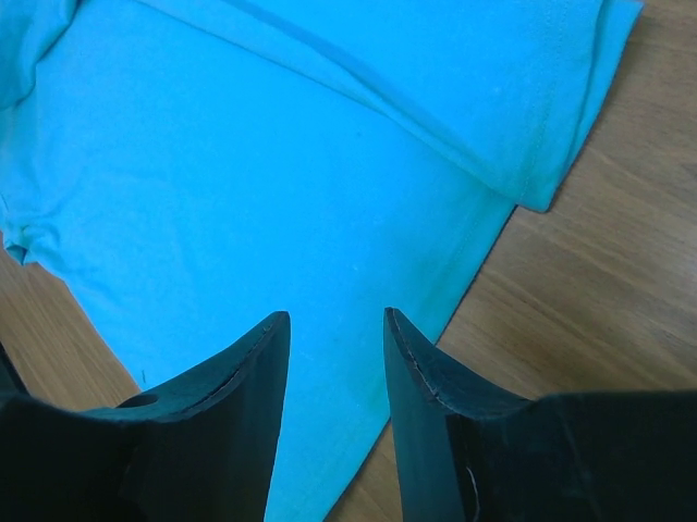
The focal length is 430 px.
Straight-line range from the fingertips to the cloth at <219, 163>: 0.184 metres.
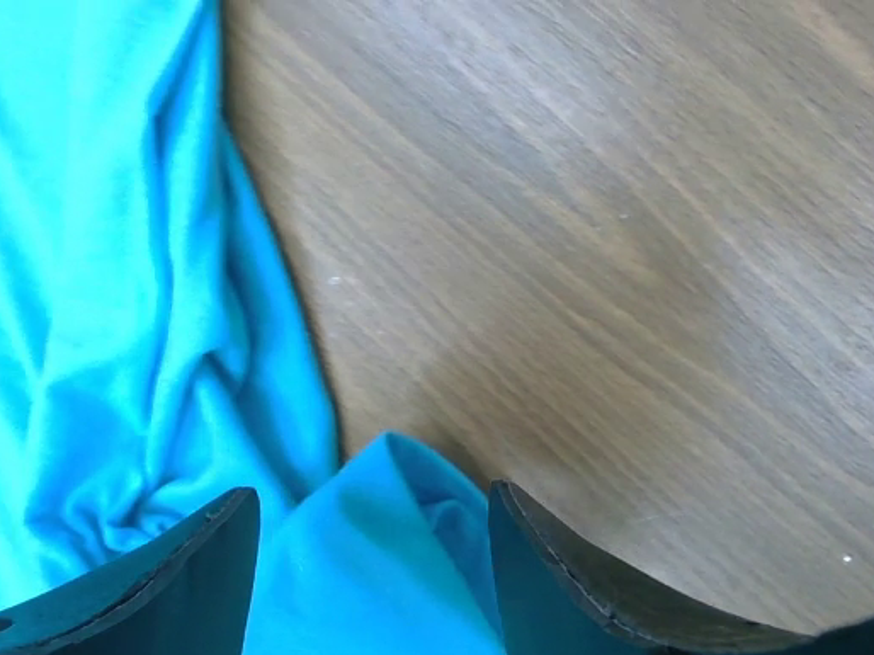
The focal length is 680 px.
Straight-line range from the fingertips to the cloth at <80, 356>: 0.112 metres.
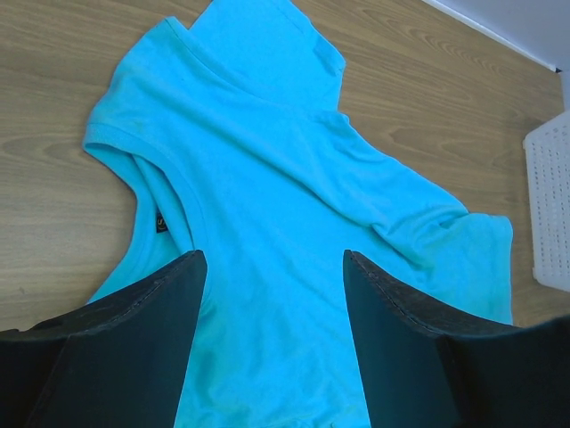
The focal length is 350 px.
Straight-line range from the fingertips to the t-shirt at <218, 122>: 0.221 metres.
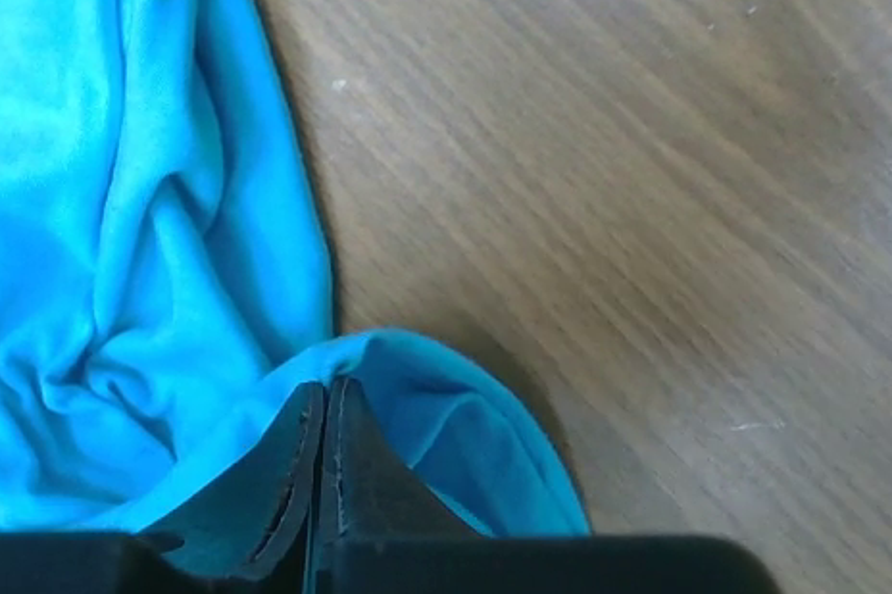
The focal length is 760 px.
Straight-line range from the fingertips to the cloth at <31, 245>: 0.090 metres.
